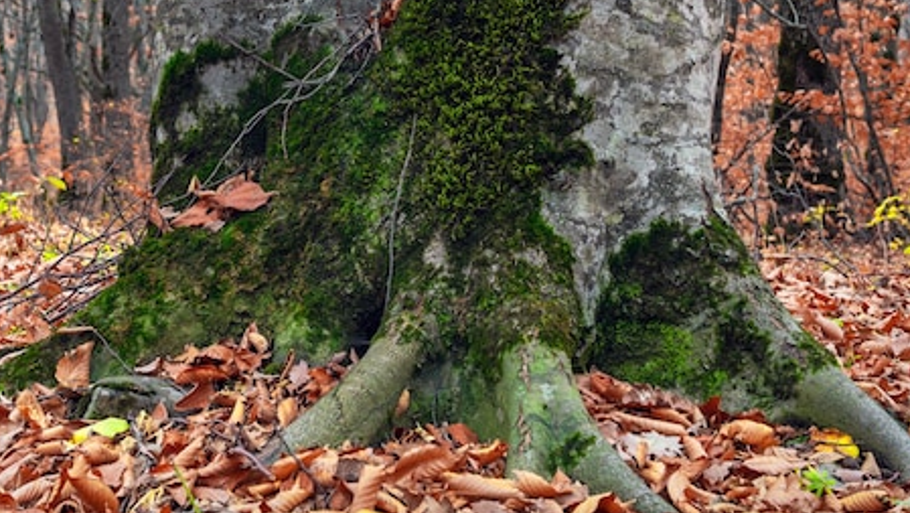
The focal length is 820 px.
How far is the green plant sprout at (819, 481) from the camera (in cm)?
207.8
